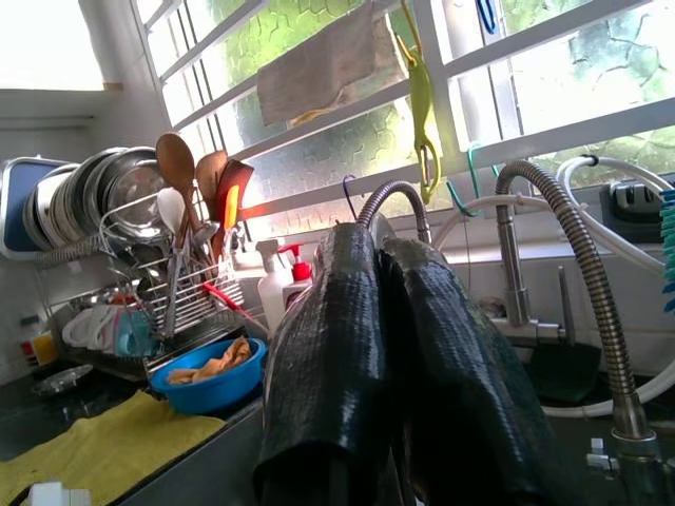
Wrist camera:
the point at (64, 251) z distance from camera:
94.5 cm
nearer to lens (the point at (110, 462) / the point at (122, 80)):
the point at (110, 462)
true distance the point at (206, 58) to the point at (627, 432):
88.6 cm
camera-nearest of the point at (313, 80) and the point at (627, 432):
the point at (627, 432)
